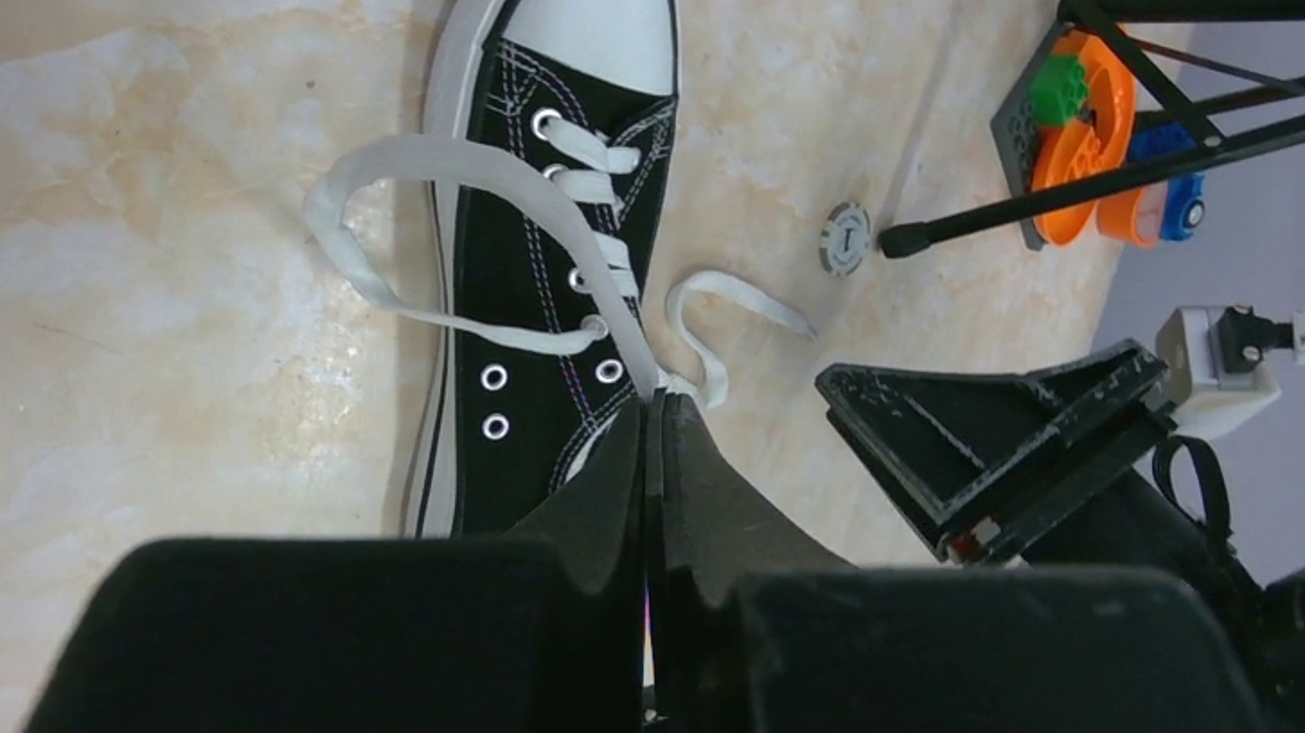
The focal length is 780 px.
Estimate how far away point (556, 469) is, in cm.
27.3
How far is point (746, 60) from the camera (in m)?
0.337
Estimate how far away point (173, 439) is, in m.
0.224
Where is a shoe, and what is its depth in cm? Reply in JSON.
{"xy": [565, 336], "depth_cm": 25.2}
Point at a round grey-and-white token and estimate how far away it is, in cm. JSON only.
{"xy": [845, 230], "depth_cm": 41.1}
